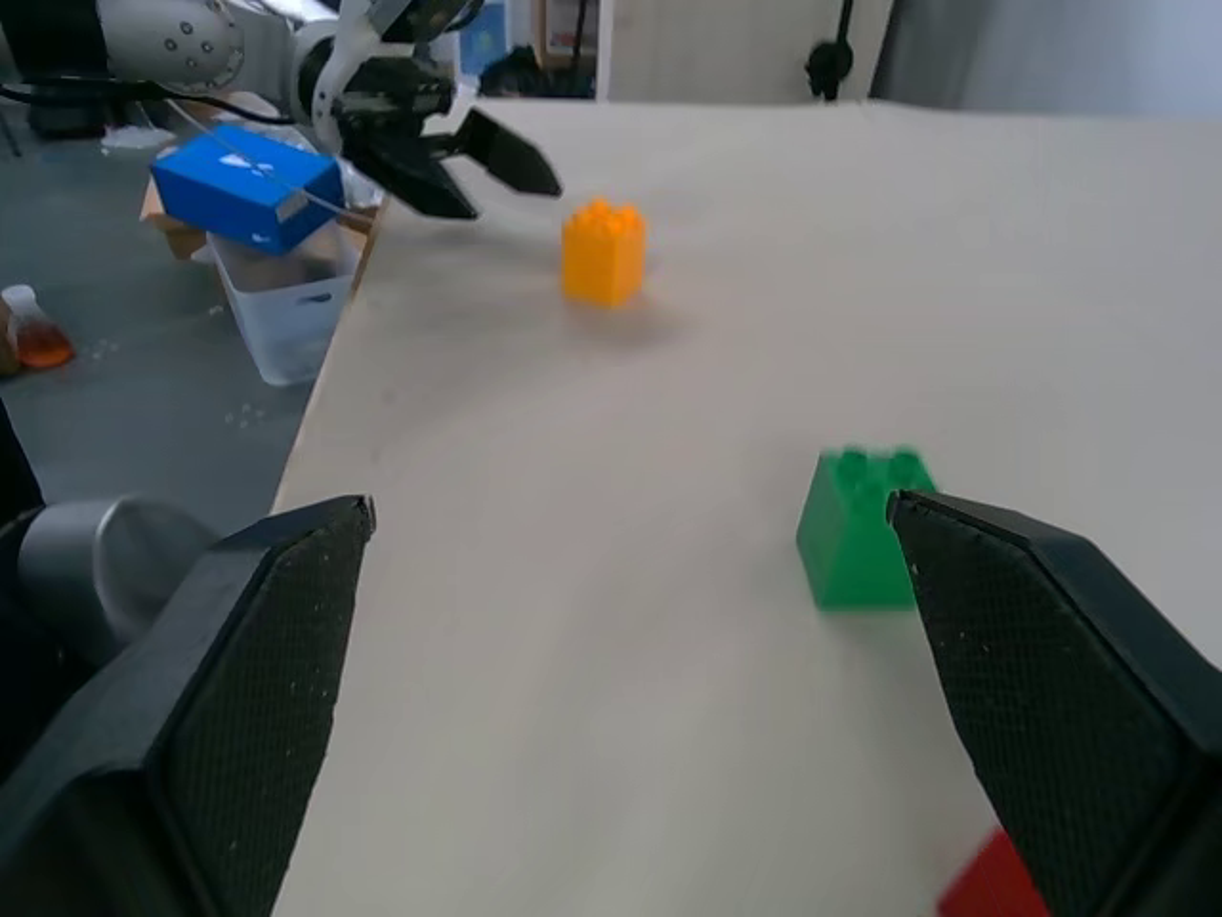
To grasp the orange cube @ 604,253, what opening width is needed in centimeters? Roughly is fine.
4 cm
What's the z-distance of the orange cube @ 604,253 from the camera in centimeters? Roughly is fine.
35 cm
